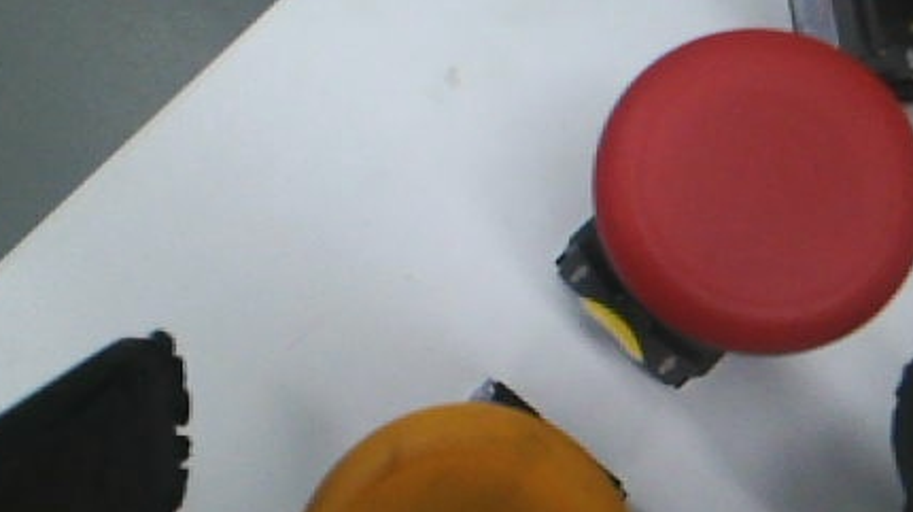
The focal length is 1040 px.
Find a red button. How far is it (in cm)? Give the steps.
Pixel: (761, 181)
Edges: (761, 30), (761, 351)
Apparent span = 351 - 30 = 321 px
Physical span ~ 3.7 cm
Distance from the camera = focal length * physical span / apparent span = 1040 * 3.7 / 321 = 12.0 cm
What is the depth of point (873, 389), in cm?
18.7
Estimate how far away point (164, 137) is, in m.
0.196
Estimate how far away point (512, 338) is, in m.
0.188
